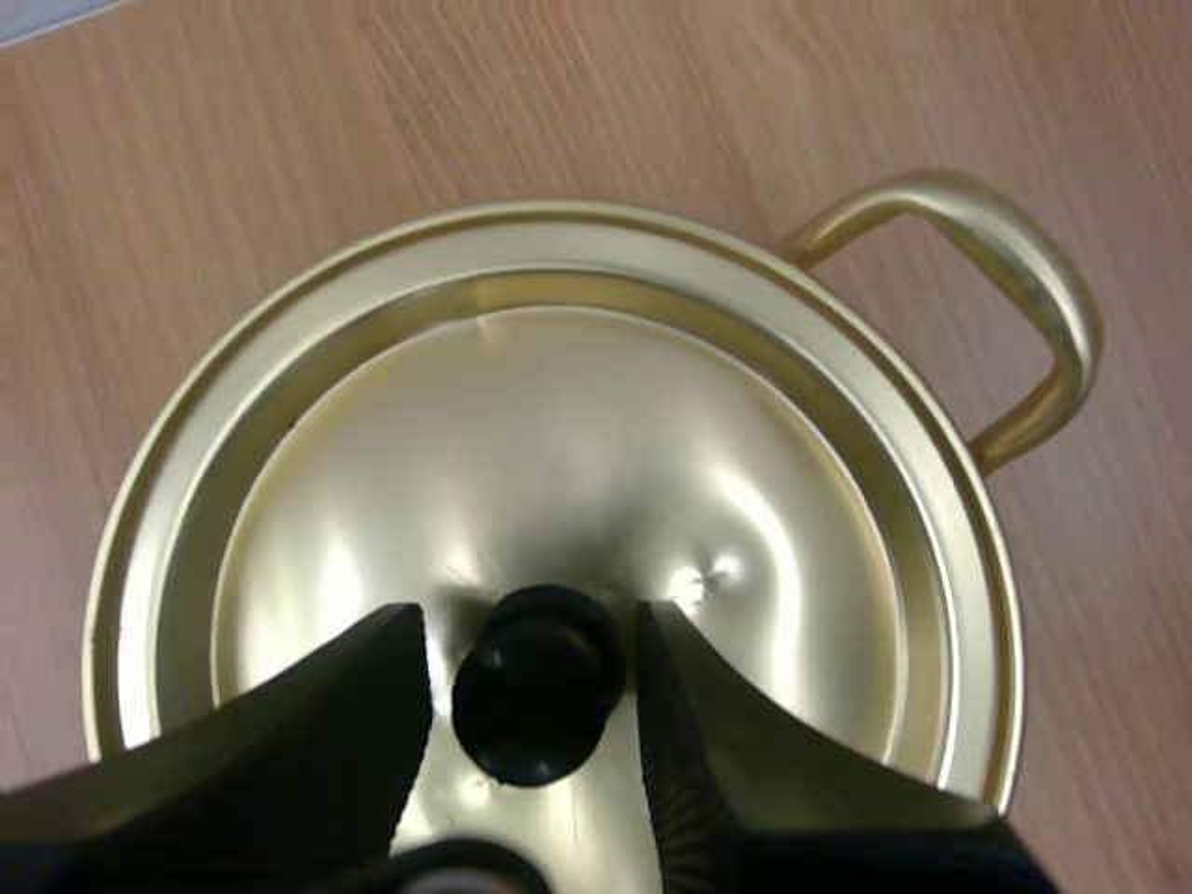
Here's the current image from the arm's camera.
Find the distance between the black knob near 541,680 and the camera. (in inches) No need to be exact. Roughly 4 in from the viewpoint.
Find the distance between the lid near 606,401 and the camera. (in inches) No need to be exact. Roughly 5 in from the viewpoint.
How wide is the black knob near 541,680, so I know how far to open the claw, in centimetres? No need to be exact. 2 cm or so.
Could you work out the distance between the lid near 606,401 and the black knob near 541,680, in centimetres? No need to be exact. Close to 6 cm.
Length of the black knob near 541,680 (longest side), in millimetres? Probably 31 mm.
